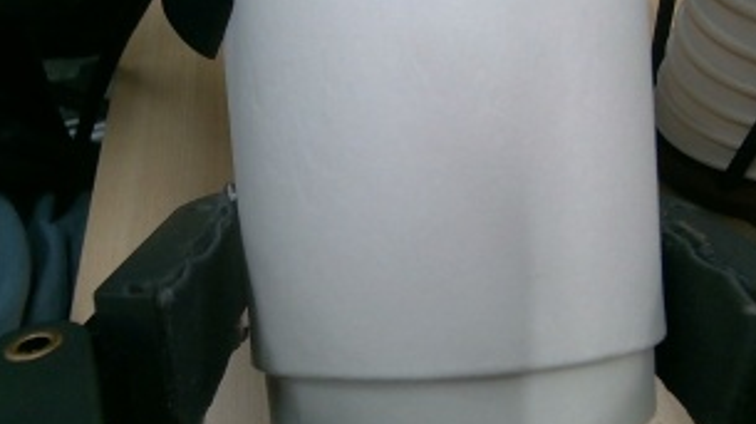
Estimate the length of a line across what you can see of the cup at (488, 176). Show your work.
Physical size ≈ 6.1 cm
Opposite edges: (238, 189), (656, 168)
Apparent size = √((656 − 238)² + (189 − 168)²) = 419 px
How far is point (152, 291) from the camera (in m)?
0.065
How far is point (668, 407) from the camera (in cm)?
18.4
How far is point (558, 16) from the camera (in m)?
0.067
